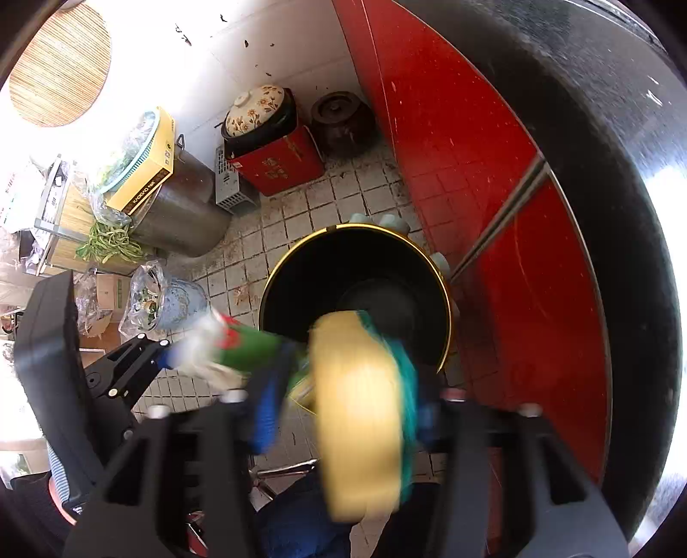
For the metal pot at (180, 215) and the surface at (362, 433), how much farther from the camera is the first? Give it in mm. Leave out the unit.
690
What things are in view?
A black round container with a yellow rim, a blurry yellow and teal sponge-like block, a blurry green and white item, red cabinet doors, a dark countertop, pots, boxes, green vegetables and a bucket with a plastic bag.
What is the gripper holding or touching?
It seems to be holding a blurry yellow and teal sponge-like block, with a green and white item beside it.
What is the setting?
A kitchen with a tiled floor
